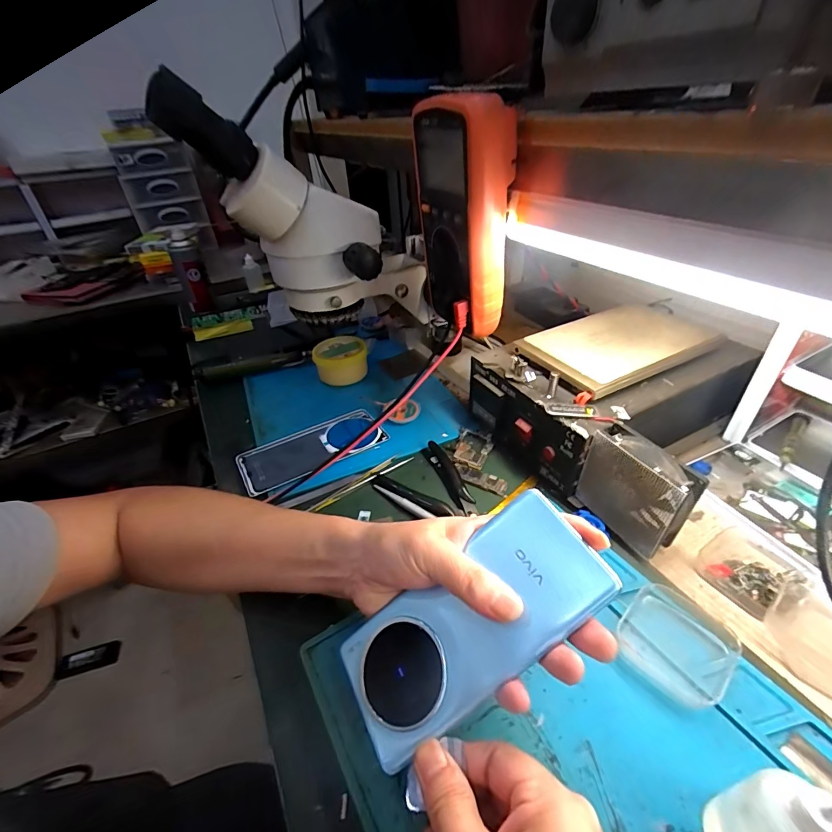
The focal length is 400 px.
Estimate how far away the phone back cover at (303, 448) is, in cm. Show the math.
Edges: (245, 487), (382, 429)
Real size across the line of sight ≈ 17.2 cm
Size in the image = sqrt((382 - 245)^2 + (487 - 429)^2) = 149 px
Depth = focal length * real size / size in the image = 400 * 17.2 / 149 = 46.2 cm
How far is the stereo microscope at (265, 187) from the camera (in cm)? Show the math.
Edges: (148, 117), (431, 314)
Real size across the line of sight ≈ 35.7 cm
Size in the image = sqrt((431 - 148)^2 + (314 - 117)^2) = 345 px
Depth = focal length * real size / size in the image = 400 * 35.7 / 345 = 41.4 cm
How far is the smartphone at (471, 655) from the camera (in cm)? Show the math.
Edges: (370, 741), (599, 554)
Real size across the line of sight ≈ 17.3 cm
Size in the image = sqrt((599 - 370)^2 + (741 - 554)^2) = 296 px
Depth = focal length * real size / size in the image = 400 * 17.3 / 296 = 23.4 cm
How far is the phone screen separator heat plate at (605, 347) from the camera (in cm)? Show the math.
Edges: (513, 346), (723, 335)
Real size across the line of sight ≈ 22.3 cm
Size in the image = sqrt((723 - 513)^2 + (346 - 335)^2) = 210 px
Depth = focal length * real size / size in the image = 400 * 22.3 / 210 = 42.5 cm
